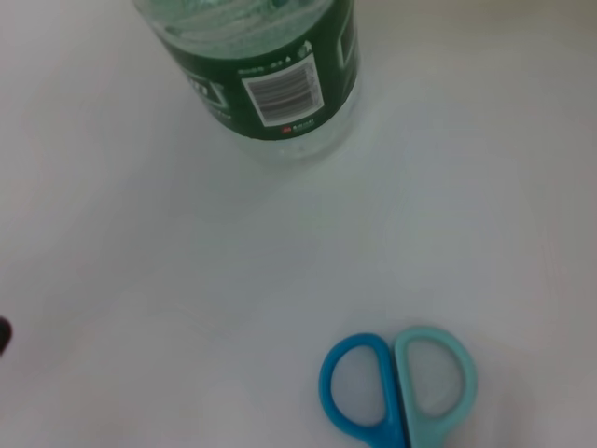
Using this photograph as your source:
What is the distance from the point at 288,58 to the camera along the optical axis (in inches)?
5.97

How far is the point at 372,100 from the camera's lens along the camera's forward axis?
0.225 m

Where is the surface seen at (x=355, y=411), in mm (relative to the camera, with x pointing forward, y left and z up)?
(196, -18, -64)

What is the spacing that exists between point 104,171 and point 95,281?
45 millimetres

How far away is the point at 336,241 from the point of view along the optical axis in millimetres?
213

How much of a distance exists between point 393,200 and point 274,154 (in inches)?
1.89

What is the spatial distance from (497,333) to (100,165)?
0.167 metres

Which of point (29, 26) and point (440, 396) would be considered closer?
point (440, 396)

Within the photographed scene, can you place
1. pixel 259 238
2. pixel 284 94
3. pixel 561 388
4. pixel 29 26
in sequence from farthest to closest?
pixel 29 26, pixel 259 238, pixel 561 388, pixel 284 94

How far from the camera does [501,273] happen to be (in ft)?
0.662

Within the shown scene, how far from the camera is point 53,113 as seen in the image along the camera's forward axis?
243 mm

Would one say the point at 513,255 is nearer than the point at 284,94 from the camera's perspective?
No

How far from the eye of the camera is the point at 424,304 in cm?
20.3

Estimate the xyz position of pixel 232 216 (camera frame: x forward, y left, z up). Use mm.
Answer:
(221, 28, 4)

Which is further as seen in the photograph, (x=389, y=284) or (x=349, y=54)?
(x=389, y=284)

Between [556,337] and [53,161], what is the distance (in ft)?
0.673

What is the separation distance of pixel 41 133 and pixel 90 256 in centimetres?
6.0

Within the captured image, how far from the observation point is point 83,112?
0.241m

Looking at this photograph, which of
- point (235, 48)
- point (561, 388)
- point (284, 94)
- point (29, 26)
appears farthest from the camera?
point (29, 26)

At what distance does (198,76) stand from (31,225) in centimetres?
11.5

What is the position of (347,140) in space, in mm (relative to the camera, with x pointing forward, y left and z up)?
(222, -17, 33)

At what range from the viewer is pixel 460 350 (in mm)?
194

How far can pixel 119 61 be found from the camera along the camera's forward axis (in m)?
0.245
